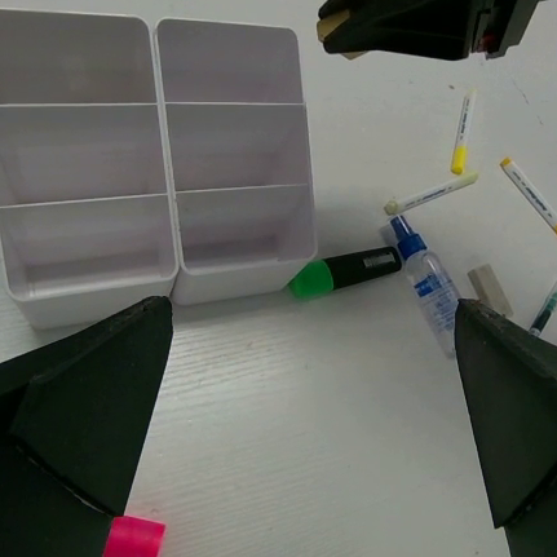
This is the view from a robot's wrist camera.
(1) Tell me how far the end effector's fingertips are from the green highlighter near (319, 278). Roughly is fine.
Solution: 0.26 meters.
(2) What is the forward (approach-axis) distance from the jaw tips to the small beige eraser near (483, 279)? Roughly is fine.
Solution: 0.20 meters.
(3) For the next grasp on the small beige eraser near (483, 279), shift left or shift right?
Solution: Right, that's it.
